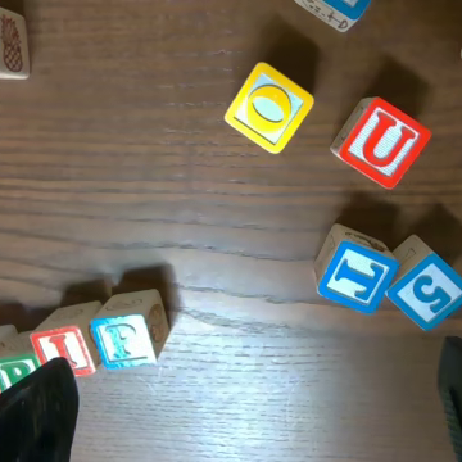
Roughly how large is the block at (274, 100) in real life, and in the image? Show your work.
Actual span ≈ 3.0 cm
Edges: (249, 138), (288, 79)
Apparent span = √((288 - 249)² + (138 - 79)²) = 71 px
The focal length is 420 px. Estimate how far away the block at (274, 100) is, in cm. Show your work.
Depth = focal length · actual span / apparent span = 420 · 3.0 / 71 = 17.7 cm
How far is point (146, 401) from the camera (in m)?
0.26
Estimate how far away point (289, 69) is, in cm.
20.3
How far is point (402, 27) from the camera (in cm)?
19.4
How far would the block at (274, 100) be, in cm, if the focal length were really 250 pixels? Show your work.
Depth = focal length · actual span / apparent span = 250 · 3.0 / 71 = 10.6 cm
